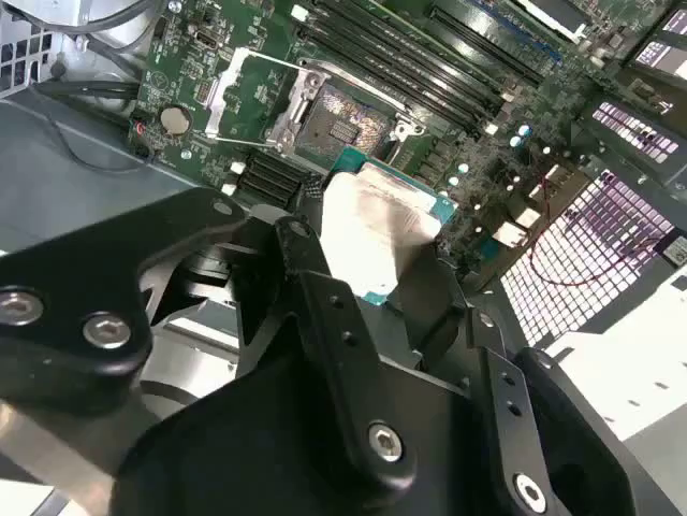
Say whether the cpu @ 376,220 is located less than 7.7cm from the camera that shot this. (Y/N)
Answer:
N
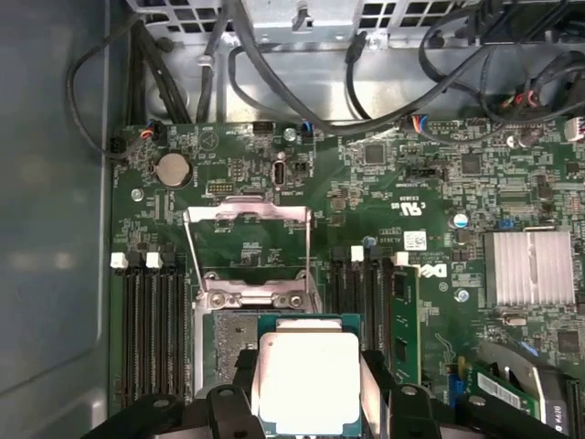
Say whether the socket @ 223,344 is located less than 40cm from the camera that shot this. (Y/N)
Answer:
Y
